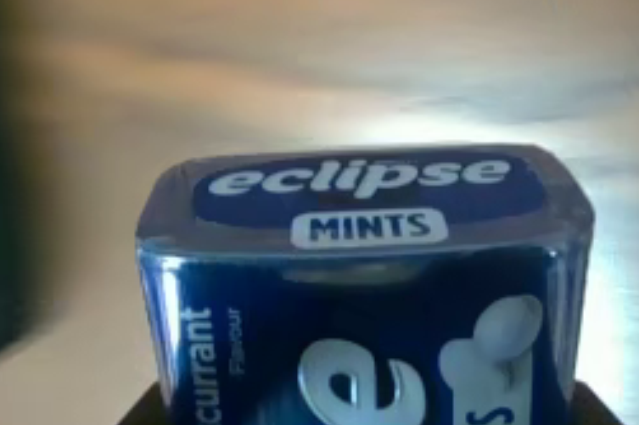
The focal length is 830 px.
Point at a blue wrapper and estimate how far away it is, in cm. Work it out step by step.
Position in the image: (365, 273)
Endpoints: (161, 375), (571, 375)
Apparent size = 571 − 161 = 410 px
Physical size ≈ 3.6 cm
Distance from the camera = focal length × physical size ÷ apparent size = 830 × 3.6 ÷ 410 = 7.3 cm
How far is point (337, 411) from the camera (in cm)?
7.1
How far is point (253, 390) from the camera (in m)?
0.07
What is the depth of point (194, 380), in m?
0.07
